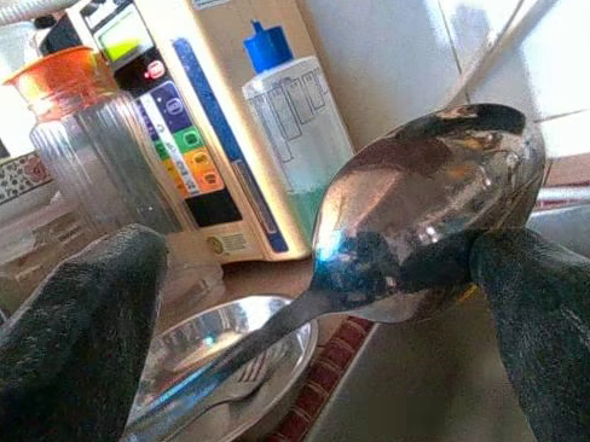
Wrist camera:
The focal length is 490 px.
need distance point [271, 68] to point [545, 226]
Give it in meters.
approx. 0.245 meters

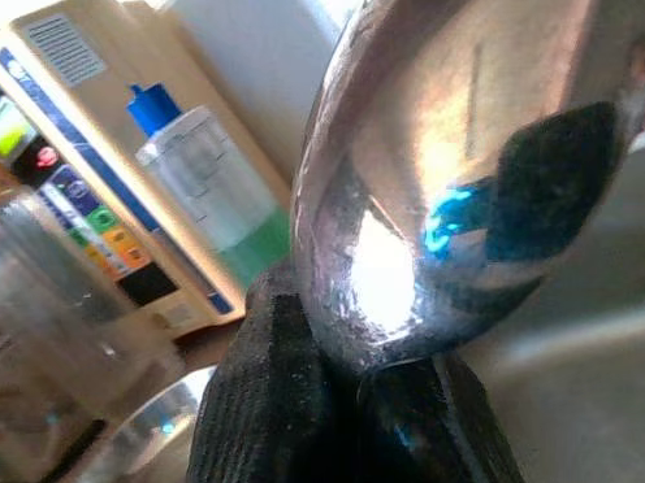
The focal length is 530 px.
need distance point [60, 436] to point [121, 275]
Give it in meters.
approx. 0.147 meters

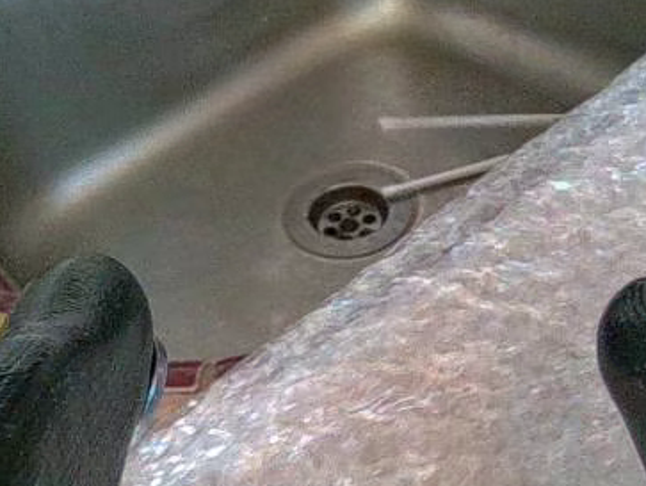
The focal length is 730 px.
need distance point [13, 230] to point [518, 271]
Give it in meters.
approx. 0.336 meters

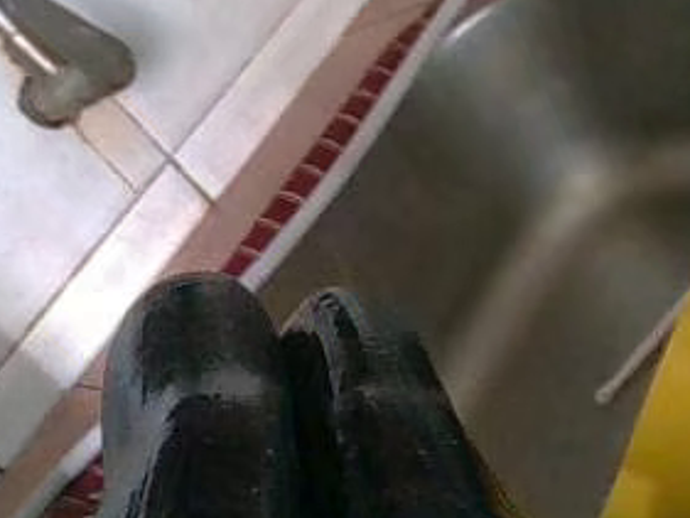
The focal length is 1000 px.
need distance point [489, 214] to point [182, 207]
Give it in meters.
approx. 0.172 meters

